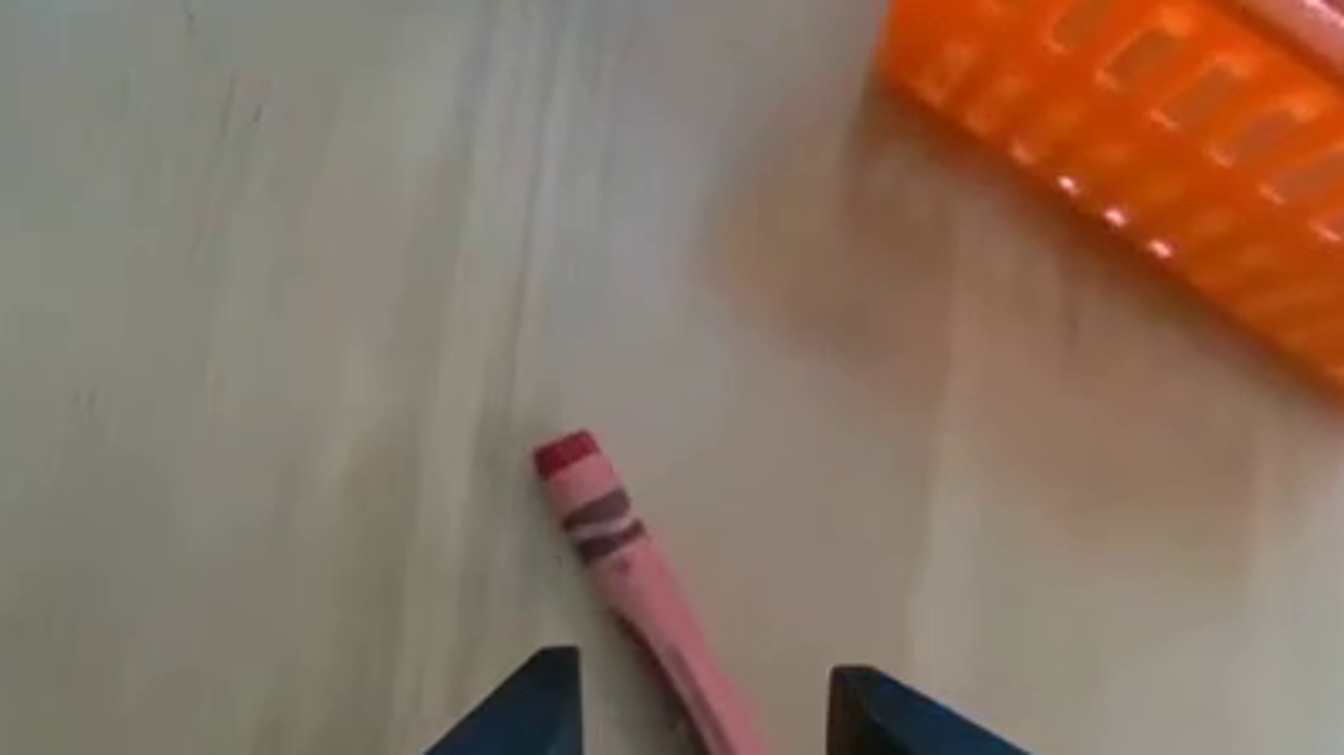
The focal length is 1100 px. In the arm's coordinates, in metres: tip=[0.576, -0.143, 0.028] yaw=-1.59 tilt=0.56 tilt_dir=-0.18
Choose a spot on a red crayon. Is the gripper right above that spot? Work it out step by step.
Red crayon: at (627, 567)
Going straight down, the gripper lands at: (700, 707)
Offset right in the picture: about -0.009 m
Offset up in the picture: about 0.017 m
Picture right, in the arm's axes = (cos(yaw), sin(yaw)) = (cos(-1.59), sin(-1.59)) = (-0.019, -1.000)
Picture up, in the arm's axes = (-sin(yaw), cos(yaw)) = (1.000, -0.019)
Move = offset right * picture right + offset up * picture up = -0.009 * (-0.019, -1.000) + 0.017 * (1.000, -0.019) = (0.017, 0.009) m
New position = tip + move = (0.576, -0.143) + (0.017, 0.009) = (0.593, -0.134) m
Distance to move = sqrt(0.017^2 + 0.009^2) = 0.019 m
Lined up (within 0.02 m)? 0.019 < 0.02, so yes
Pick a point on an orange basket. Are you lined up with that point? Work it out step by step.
Orange basket: at (1288, 181)
Going straight down, the gripper lands at: (700, 707)
Offset right in the picture: about 0.055 m
Offset up in the picture: about 0.053 m
Picture right, in the arm's axes = (cos(yaw), sin(yaw)) = (cos(-1.59), sin(-1.59)) = (-0.019, -1.000)
Picture up, in the arm's axes = (-sin(yaw), cos(yaw)) = (1.000, -0.019)
Move = offset right * picture right + offset up * picture up = 0.055 * (-0.019, -1.000) + 0.053 * (1.000, -0.019) = (0.052, -0.056) m
New position = tip + move = (0.576, -0.143) + (0.052, -0.056) = (0.628, -0.199) m
Distance to move = sqrt(0.052^2 + (-0.056)^2) = 0.076 m
Lined up (within 0.02 m)? 0.076 >= 0.02, so no
